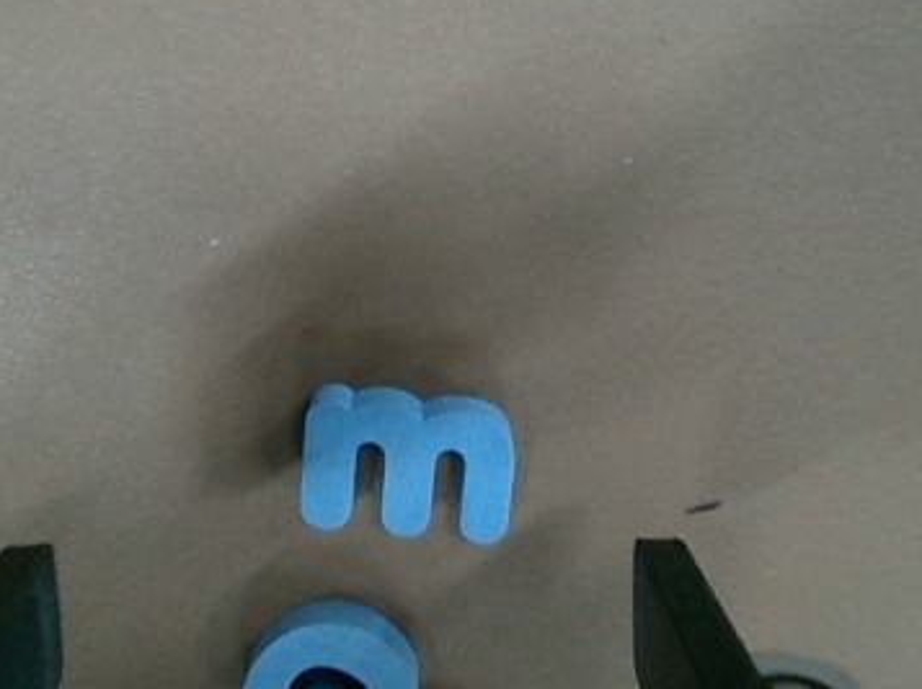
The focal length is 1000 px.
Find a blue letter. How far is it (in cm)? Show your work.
Location: (386, 419)
Edge pixels: (402, 536), (414, 399)
Apparent span = √((414 - 402)² + (536 - 399)²) = 138 px
Real span ≈ 2.5 cm
Distance = focal length × real span / apparent span = 1000 × 2.5 / 138 = 18.1 cm
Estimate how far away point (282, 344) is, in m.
0.176
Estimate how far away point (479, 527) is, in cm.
17.4
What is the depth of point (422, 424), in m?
0.171
